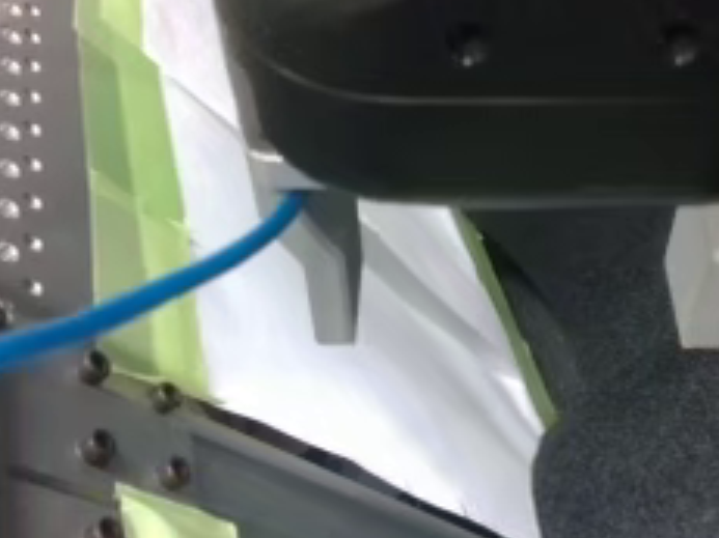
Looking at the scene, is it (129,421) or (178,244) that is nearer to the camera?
(129,421)

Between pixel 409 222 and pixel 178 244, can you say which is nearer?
pixel 178 244

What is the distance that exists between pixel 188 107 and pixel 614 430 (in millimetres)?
333

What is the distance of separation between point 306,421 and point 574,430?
0.29m

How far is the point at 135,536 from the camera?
0.28 m

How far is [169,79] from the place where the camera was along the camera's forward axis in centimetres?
49.0

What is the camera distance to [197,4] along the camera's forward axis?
599mm

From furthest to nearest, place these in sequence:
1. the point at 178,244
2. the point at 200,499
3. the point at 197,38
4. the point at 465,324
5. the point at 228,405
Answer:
the point at 465,324 > the point at 197,38 > the point at 178,244 > the point at 228,405 > the point at 200,499

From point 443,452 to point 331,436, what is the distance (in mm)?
116

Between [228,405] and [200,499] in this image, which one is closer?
[200,499]

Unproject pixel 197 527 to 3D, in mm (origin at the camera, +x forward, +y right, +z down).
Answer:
(303, -50, 81)

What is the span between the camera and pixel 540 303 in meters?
0.87

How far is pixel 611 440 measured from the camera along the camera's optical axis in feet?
1.96

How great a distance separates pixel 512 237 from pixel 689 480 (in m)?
0.38

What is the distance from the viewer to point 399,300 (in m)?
0.60

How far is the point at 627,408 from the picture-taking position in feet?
1.99

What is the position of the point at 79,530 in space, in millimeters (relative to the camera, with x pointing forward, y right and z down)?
(267, -76, 71)

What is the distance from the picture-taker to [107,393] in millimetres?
310

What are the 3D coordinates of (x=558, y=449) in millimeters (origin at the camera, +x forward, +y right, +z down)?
(629, 134, 122)

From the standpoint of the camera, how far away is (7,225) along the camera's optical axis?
0.32 meters

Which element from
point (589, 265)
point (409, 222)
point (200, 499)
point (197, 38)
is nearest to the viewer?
point (200, 499)

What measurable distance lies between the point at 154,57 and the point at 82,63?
0.232 feet

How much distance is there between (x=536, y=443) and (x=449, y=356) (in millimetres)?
107
